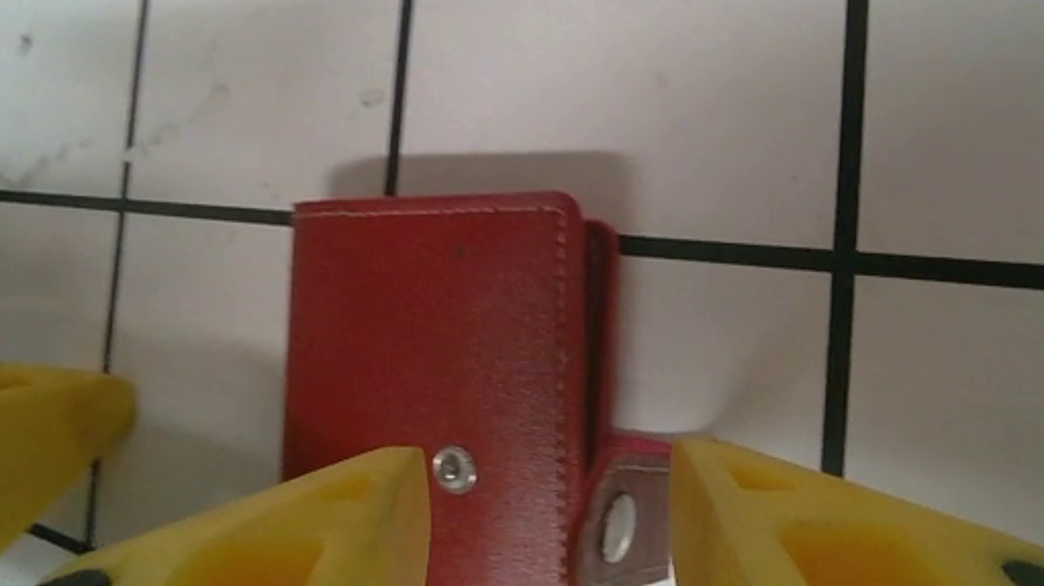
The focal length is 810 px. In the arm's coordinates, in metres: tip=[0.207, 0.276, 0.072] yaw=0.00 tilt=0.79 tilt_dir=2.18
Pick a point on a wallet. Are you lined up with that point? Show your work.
Wallet: pixel (454, 319)
Spot straight below the gripper: (715, 423)
Offset right in the image ~ -0.044 m
Offset up in the image ~ 0.020 m
Image right, in the arm's axes = (cos(yaw), sin(yaw)) = (cos(0.00), sin(0.00)) = (1.000, 0.000)
Image up, in the arm's axes = (-sin(yaw), cos(yaw)) = (0.000, 1.000)
Move = offset right * image right + offset up * image up = -0.044 * (1.000, 0.000) + 0.020 * (0.000, 1.000) = (-0.044, 0.020) m
Target = tip + move = (0.207, 0.276) + (-0.044, 0.020) = (0.163, 0.296) m
Distance to move = sqrt((-0.044)**2 + 0.020**2) = 0.048 m
Lined up (within 0.02 m)? 0.048 >= 0.02, so no
